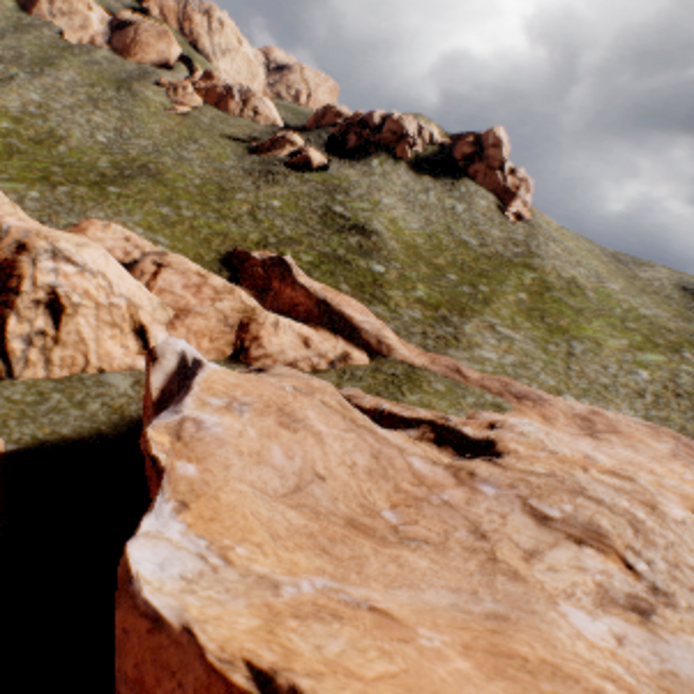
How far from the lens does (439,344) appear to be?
4759cm

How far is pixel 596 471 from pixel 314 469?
10608 mm

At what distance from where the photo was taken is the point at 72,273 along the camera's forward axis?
36.1 m

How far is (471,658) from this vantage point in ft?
44.9

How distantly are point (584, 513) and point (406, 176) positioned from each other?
60647 mm

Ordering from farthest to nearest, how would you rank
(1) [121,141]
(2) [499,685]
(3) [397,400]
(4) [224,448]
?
(1) [121,141], (3) [397,400], (4) [224,448], (2) [499,685]

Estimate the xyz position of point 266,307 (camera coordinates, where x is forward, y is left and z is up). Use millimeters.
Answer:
(47851, 5314, 2653)

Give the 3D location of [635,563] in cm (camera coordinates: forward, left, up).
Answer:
(2143, -794, -592)

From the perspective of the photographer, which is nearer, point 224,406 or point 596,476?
point 224,406

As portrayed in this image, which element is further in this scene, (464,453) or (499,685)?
(464,453)

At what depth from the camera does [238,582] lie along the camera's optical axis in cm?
1509

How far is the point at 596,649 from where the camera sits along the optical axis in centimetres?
1658

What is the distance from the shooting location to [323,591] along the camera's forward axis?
50.0 feet

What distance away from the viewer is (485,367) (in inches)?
1792

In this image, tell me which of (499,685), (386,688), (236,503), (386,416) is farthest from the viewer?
(386,416)

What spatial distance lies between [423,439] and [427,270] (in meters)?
31.2

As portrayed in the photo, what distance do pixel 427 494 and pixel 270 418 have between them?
5415 millimetres

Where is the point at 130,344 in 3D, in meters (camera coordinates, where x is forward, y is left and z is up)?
(38.43, 11.45, 0.19)

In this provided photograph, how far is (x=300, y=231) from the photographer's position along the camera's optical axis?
62194 millimetres

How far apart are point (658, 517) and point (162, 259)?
32023 millimetres

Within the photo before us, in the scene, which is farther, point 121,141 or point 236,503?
point 121,141

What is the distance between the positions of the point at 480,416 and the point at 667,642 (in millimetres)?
20765

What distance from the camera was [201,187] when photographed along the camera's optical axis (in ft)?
219
